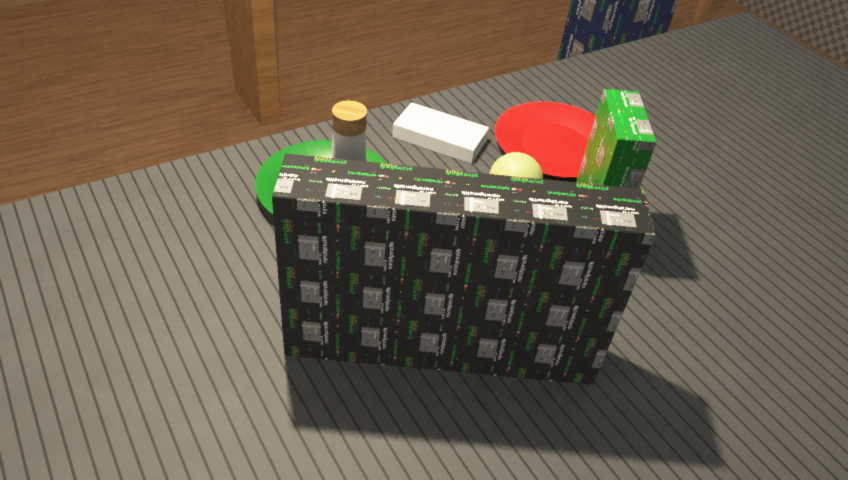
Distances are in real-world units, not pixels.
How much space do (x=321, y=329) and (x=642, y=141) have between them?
14.63 inches

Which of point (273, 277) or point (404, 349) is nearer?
point (404, 349)

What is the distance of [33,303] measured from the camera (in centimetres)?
74.7

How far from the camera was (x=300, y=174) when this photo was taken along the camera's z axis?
0.60 m

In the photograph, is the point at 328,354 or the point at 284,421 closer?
the point at 284,421

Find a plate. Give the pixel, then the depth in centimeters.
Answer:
[547,135], 102.9 centimeters

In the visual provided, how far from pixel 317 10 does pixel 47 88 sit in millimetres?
1137

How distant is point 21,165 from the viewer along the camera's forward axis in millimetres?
2284

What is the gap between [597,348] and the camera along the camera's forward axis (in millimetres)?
692

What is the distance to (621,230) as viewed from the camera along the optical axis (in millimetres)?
588

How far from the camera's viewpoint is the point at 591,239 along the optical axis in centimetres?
59.6

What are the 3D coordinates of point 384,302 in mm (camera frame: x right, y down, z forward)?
(-36, 56, 663)

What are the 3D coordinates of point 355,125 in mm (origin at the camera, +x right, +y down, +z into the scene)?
(-59, -98, 631)

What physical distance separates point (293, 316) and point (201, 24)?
2.62 m

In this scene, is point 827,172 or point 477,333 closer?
point 477,333

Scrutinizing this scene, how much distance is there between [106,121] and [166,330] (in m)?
1.99

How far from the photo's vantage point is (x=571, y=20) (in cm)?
232.6

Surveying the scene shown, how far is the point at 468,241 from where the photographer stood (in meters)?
0.60
